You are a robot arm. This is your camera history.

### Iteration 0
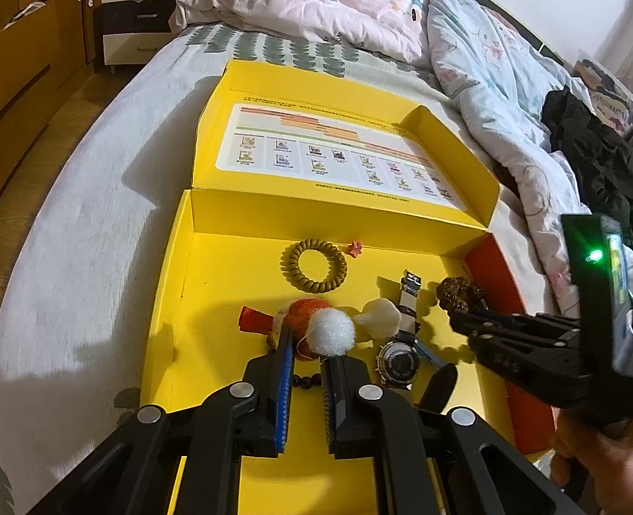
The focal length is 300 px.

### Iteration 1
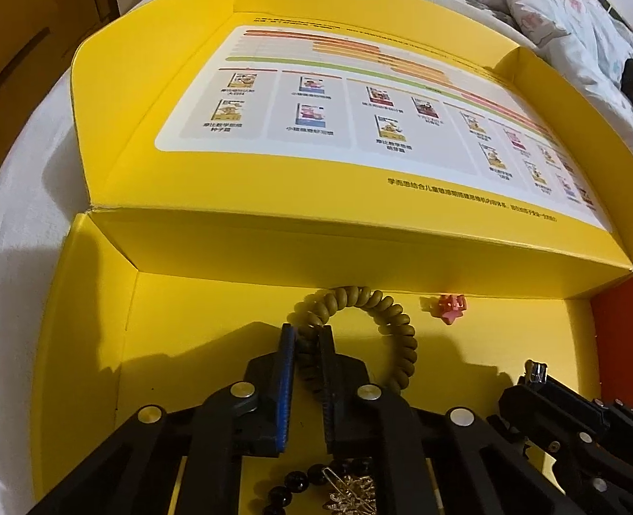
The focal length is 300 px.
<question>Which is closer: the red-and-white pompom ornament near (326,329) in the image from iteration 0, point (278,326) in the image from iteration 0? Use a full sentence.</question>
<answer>Between the red-and-white pompom ornament near (326,329) in the image from iteration 0 and point (278,326) in the image from iteration 0, the one more in the foreground is the red-and-white pompom ornament near (326,329) in the image from iteration 0.</answer>
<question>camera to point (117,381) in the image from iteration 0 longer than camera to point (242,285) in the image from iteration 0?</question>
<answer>no</answer>
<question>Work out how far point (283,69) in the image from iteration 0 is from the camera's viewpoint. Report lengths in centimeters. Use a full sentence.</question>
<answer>By my estimate, point (283,69) in the image from iteration 0 is 39.0 cm from the camera.</answer>
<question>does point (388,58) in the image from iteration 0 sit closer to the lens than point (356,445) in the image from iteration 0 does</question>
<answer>no</answer>
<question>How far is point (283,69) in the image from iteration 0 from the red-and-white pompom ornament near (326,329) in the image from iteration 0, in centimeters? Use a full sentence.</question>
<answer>The red-and-white pompom ornament near (326,329) in the image from iteration 0 lies at a distance from point (283,69) in the image from iteration 0 of about 42.7 cm.</answer>
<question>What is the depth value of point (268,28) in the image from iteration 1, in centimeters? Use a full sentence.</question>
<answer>Along the camera's viewing axis, point (268,28) in the image from iteration 1 is 19.0 cm out.</answer>
